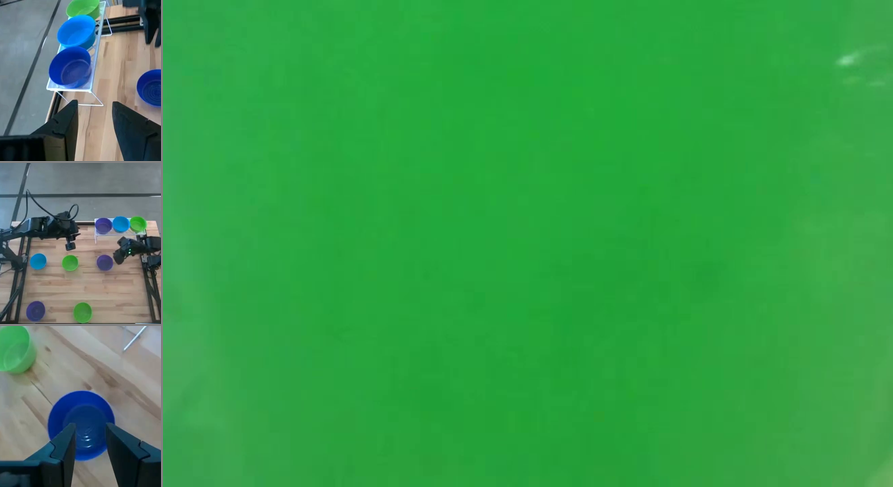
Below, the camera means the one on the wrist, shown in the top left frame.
Tell me whether the rack @ (78, 90) sits left of the fingers. Answer in JSON.

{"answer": true}

